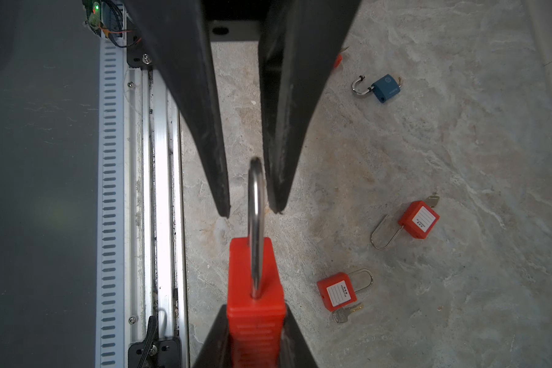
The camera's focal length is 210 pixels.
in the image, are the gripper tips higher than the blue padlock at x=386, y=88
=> No.
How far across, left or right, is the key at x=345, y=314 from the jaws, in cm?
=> Right 15.5 centimeters.
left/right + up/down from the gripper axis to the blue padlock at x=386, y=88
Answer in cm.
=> Right 25.0 centimeters, up 8.7 centimeters.
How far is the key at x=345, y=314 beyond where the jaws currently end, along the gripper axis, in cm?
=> 15.3 centimeters.
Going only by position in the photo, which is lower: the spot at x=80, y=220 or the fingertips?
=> The fingertips.
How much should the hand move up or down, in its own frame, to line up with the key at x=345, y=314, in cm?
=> Down 21.2 centimeters.
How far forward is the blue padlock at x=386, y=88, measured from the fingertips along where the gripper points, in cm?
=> 34.8 centimeters.
